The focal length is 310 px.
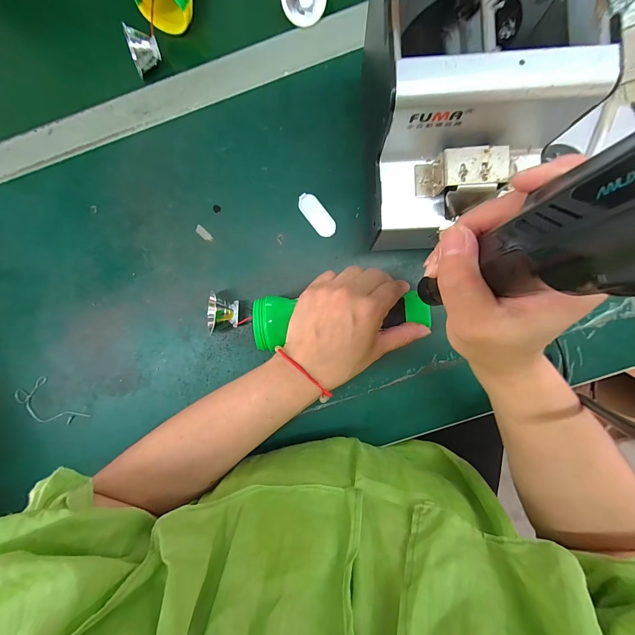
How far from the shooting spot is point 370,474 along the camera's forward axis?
0.25 m

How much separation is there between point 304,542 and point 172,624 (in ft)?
0.27

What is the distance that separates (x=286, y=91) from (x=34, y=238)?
31.9cm

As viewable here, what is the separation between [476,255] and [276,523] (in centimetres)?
20.4

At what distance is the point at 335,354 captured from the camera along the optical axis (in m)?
0.24

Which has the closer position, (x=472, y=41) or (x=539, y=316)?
(x=539, y=316)

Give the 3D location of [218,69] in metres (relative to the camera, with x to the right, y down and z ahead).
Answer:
(-0.109, -0.272, 0.343)

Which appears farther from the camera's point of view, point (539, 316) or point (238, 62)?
point (238, 62)

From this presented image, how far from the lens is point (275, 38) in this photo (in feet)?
1.10

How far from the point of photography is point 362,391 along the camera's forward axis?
12.86 inches

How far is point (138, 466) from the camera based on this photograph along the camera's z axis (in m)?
0.25

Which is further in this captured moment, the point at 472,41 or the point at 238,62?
the point at 238,62

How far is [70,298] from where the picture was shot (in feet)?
1.13

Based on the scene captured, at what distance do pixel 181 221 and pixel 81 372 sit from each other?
0.20 metres

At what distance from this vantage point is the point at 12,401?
0.34m

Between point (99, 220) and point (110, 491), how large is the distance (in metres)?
0.27

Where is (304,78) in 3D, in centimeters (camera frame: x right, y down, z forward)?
(-1.3, -25.5, 33.1)

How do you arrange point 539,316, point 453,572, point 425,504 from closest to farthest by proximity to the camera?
point 539,316 → point 453,572 → point 425,504

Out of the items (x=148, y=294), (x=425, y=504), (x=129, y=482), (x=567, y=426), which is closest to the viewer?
(x=567, y=426)

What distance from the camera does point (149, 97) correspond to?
34.1cm

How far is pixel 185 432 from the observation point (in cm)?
25.3

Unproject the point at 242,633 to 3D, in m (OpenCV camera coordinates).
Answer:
(-0.035, 0.148, 0.146)

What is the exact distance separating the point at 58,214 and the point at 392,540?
0.45m
